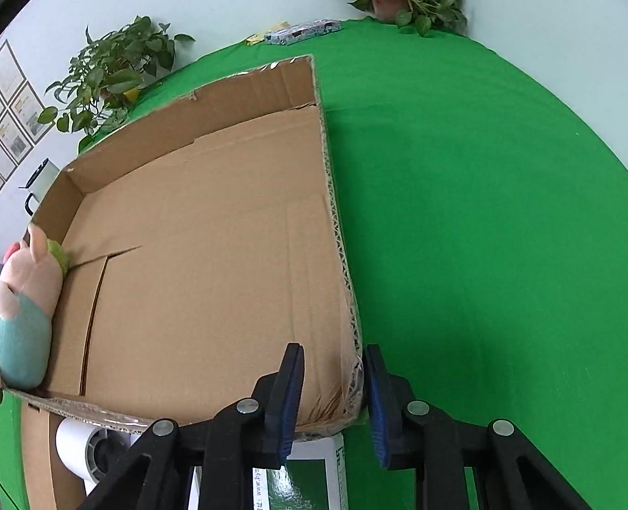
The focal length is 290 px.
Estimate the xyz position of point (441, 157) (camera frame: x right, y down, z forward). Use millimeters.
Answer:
(129, -102, 259)

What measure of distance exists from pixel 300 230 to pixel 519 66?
57.9 cm

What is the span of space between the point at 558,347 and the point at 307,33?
2.761 ft

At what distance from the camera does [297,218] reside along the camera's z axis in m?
0.24

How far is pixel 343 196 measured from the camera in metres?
0.25

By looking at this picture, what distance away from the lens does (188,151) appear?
0.36m

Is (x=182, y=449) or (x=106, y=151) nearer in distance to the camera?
(x=182, y=449)

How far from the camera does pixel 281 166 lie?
0.28 m

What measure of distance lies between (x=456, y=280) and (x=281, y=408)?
0.16 metres

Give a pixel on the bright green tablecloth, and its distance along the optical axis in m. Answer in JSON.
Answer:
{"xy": [495, 234], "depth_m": 0.199}

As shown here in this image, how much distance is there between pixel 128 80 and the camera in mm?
614

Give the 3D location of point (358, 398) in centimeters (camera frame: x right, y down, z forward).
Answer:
(1.7, 5.5, 9.9)

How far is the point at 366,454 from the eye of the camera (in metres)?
0.14

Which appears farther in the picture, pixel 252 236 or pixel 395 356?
pixel 252 236

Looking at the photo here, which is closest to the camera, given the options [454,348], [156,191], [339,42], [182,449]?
[182,449]

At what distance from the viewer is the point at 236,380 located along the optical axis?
0.580 ft

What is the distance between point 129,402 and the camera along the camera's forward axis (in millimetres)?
184

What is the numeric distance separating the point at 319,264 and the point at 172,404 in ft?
0.53
